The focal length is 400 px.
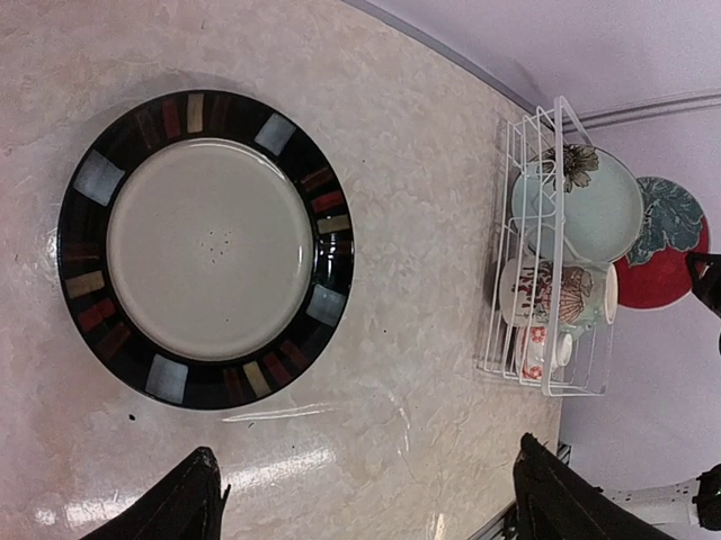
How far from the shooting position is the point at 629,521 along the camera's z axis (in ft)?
0.17

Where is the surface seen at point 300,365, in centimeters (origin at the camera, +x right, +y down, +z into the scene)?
(-4.6, 7.1, 29.1)

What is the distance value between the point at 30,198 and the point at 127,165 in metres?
0.07

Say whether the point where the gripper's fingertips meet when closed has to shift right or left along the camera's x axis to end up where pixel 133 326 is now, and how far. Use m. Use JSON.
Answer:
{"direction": "left", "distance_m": 0.145}

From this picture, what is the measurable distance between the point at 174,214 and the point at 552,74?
25.37 inches

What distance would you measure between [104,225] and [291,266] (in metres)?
0.14

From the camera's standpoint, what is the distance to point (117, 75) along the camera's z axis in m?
0.22

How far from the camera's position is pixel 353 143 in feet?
1.21

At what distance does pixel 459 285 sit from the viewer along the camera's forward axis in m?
0.47

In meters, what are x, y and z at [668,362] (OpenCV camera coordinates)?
(0.611, 0.183, 0.614)

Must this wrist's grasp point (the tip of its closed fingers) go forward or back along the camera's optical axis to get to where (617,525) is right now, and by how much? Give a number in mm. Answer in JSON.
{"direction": "back", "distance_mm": 43}

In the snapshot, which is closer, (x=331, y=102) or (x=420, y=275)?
(x=331, y=102)

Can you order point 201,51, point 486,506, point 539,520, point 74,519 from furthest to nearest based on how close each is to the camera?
point 486,506 > point 201,51 > point 74,519 > point 539,520

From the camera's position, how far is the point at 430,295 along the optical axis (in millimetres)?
438

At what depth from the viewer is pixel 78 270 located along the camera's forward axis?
0.632ft

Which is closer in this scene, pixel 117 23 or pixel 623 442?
pixel 117 23

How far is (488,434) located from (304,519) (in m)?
0.31

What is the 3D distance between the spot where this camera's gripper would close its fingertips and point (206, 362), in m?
0.19

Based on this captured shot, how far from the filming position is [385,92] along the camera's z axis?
402 mm

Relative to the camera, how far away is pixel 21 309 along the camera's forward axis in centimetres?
18.4

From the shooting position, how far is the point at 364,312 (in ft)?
1.22

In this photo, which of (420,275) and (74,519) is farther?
(420,275)

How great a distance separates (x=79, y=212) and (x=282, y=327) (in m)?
0.17

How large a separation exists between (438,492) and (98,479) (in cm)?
39.1

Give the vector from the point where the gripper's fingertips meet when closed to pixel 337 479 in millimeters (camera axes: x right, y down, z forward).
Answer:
(-24, 148, 248)

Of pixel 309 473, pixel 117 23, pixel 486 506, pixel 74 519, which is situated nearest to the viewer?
pixel 74 519

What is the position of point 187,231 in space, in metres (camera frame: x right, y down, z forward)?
(-0.119, -0.027, 0.253)
